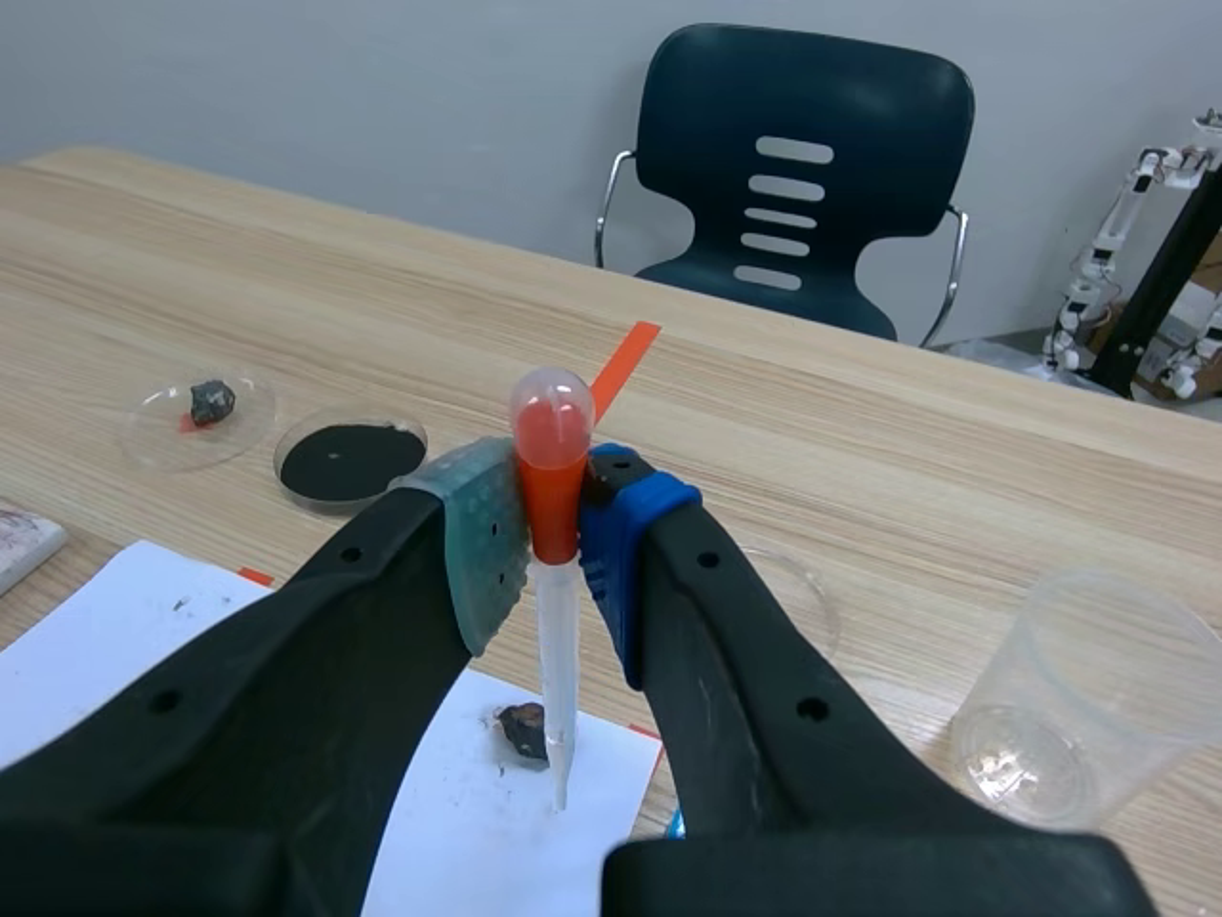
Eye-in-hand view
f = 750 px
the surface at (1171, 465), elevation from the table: 0.000 metres.
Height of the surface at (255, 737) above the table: 0.261 metres.
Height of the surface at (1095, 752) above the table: 0.076 metres.
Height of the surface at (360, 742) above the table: 0.246 metres.
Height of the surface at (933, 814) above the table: 0.269 metres.
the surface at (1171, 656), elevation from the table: 0.086 metres.
